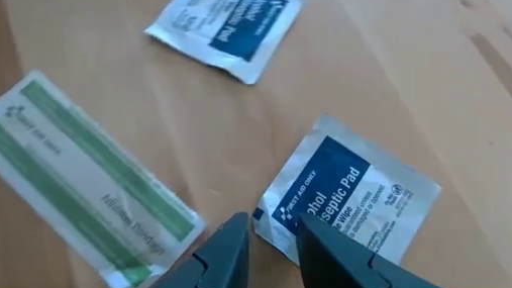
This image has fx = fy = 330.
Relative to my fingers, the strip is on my left.
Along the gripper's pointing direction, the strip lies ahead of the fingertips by 0.4 in.
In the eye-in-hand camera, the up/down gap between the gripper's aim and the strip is 0.5 in up.
